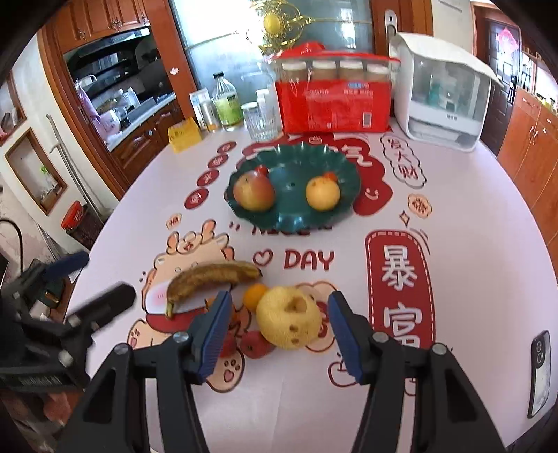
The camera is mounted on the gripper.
Could you figure out which of the kitchen counter at (139,115) and pixel (419,96) is farther away?
A. the kitchen counter at (139,115) B. pixel (419,96)
Answer:
A
Range to pixel (289,219)?
A. 8.1 cm B. 16.4 cm C. 33.2 cm D. 67.4 cm
Answer:
C
How much distance separates the camera from pixel (434,349)?
A. 6.1 cm B. 3.4 cm
Answer:
A
In this image, which is closer: pixel (429,365) or pixel (107,200)?
A. pixel (429,365) B. pixel (107,200)
Answer:
A
Pixel (141,333) — depth?
A. 49.9 cm B. 26.0 cm
Answer:
B
Estimate depth: pixel (303,185).
A. 65.7 cm B. 115.0 cm C. 21.5 cm D. 37.6 cm
Answer:
D
